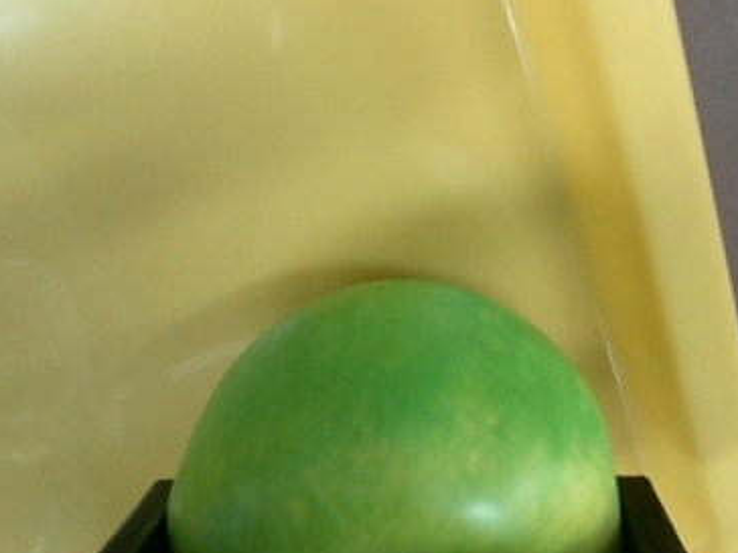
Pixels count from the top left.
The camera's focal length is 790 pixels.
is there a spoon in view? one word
No

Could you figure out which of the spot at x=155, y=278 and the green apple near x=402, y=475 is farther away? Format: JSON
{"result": "spot at x=155, y=278"}

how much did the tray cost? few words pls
Can't tell from the photo.

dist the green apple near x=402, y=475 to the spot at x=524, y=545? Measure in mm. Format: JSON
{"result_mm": 21}

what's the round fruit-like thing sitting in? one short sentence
It's in a yellow tray.

